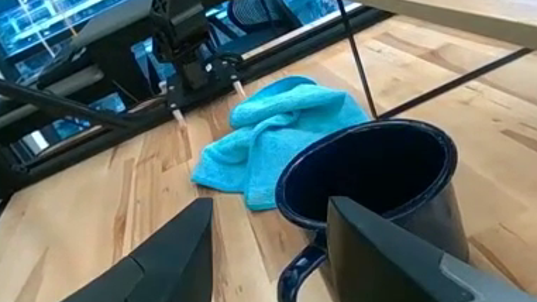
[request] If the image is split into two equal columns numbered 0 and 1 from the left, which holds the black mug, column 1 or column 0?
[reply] column 1
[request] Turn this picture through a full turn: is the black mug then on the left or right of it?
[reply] right
